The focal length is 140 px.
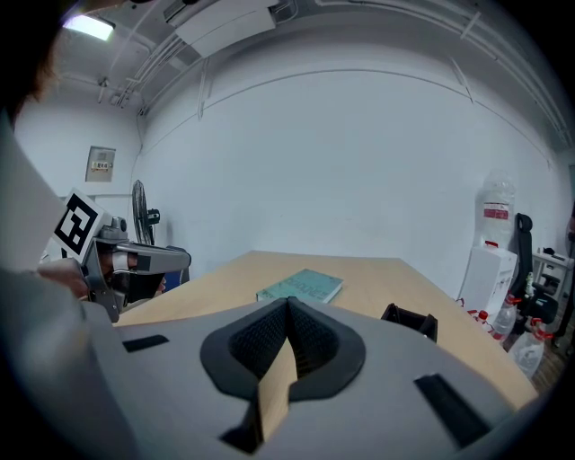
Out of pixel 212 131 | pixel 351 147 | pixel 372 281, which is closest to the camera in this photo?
pixel 372 281

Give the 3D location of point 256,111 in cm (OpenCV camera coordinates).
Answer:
(-24.5, -90.7, 83.3)

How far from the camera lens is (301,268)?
2.118 feet

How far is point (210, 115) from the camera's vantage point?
37.21 inches

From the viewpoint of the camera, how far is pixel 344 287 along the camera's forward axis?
45.5cm

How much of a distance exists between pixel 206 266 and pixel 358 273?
1241 millimetres

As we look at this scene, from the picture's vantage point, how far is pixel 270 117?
31.86 inches

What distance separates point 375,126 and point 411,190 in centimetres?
45.6

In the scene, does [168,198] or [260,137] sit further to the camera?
[168,198]

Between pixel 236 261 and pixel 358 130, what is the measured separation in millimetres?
1080

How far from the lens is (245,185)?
92.4 cm

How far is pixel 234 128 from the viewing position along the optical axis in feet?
2.945

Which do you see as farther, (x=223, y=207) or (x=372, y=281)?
(x=223, y=207)

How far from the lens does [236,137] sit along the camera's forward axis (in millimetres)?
899

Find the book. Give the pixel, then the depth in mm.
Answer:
(302,286), 421 mm

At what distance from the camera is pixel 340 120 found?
2.261ft

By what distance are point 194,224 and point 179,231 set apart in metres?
0.301

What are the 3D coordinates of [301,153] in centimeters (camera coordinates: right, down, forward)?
(8.3, -48.6, 79.0)
